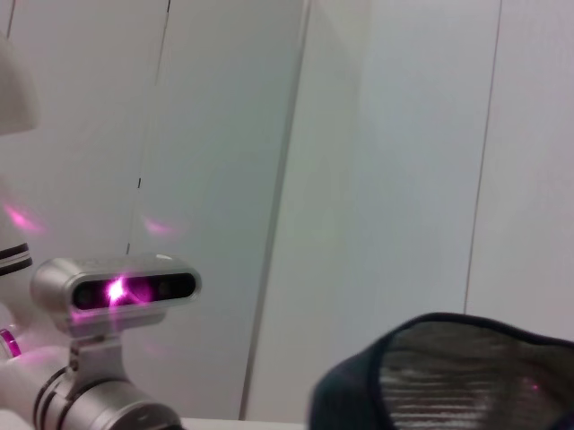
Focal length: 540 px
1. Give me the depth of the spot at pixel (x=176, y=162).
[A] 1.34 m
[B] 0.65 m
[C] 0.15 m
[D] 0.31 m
A
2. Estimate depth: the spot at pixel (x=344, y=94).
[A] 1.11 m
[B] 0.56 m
A
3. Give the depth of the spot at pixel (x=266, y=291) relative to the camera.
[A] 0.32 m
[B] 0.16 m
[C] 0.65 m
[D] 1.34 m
D
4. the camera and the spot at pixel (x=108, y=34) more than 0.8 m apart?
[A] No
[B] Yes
B
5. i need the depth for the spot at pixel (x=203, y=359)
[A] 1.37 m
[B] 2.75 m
A
